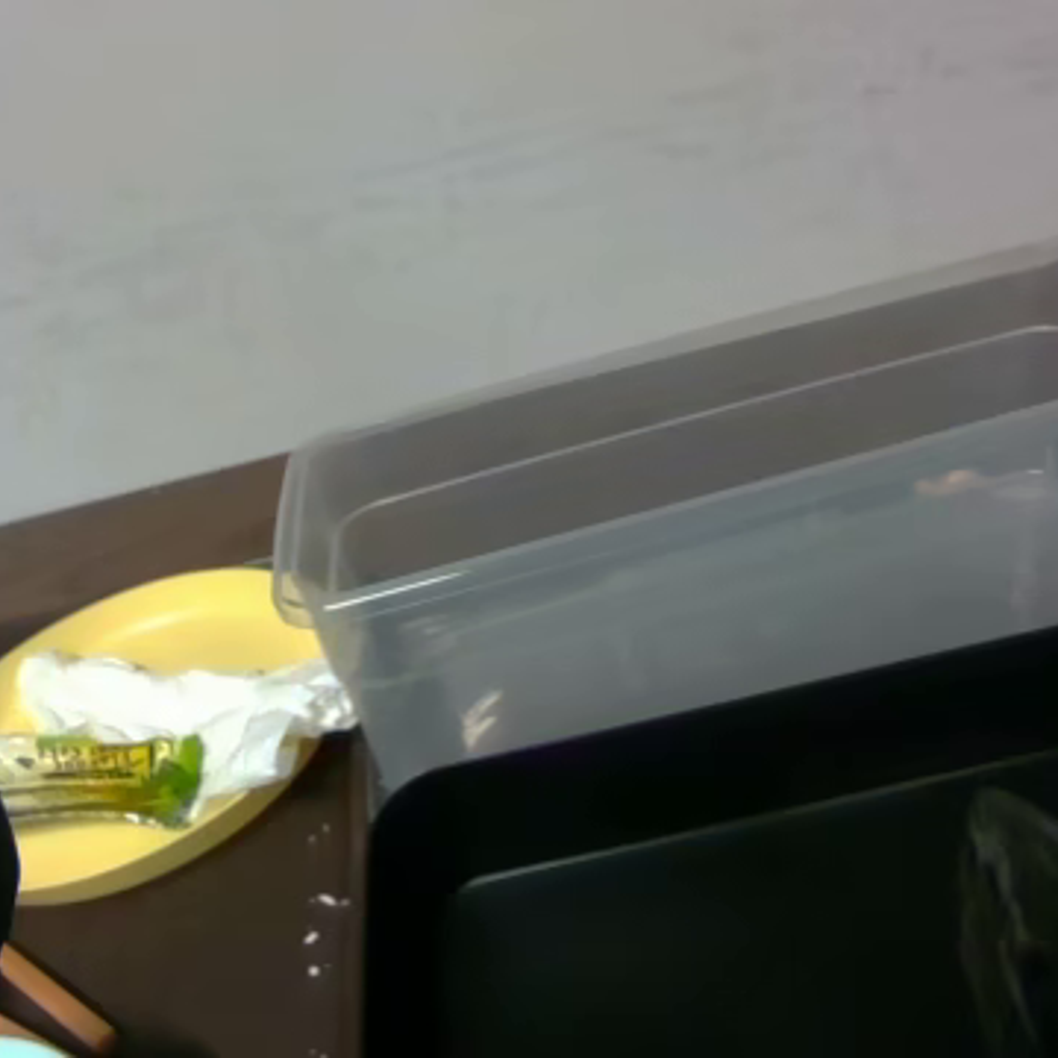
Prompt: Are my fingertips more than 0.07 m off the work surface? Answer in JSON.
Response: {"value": true}

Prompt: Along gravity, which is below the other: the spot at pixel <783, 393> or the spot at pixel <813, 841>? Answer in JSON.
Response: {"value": "spot at pixel <813, 841>"}

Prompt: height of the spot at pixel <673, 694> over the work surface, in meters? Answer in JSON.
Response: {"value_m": 0.032}

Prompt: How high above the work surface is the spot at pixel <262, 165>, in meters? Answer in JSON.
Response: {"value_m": 0.174}

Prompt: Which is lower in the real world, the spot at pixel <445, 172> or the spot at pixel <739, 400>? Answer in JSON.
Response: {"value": "spot at pixel <739, 400>"}

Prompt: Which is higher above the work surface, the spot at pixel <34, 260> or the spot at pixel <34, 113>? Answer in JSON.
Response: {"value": "spot at pixel <34, 113>"}

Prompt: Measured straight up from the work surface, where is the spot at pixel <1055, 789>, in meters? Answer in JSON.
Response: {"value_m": 0.000}

